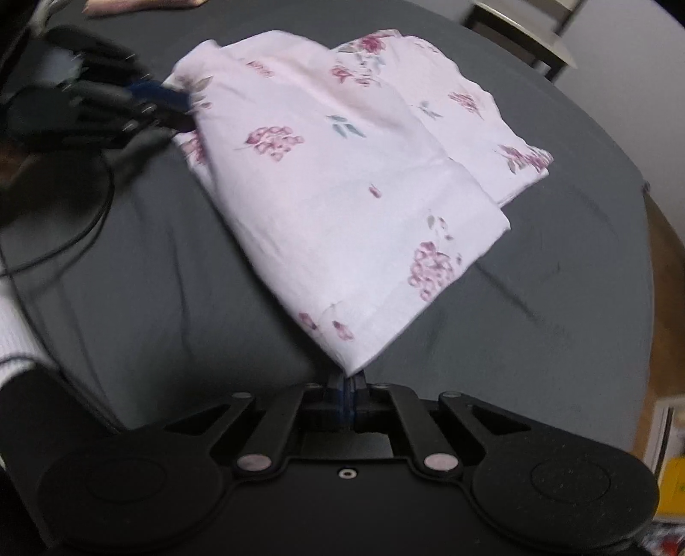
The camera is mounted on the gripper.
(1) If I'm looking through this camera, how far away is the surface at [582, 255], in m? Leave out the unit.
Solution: 0.245
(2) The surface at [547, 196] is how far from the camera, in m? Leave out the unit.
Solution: 0.255
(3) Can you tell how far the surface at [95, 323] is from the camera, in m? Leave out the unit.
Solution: 0.146
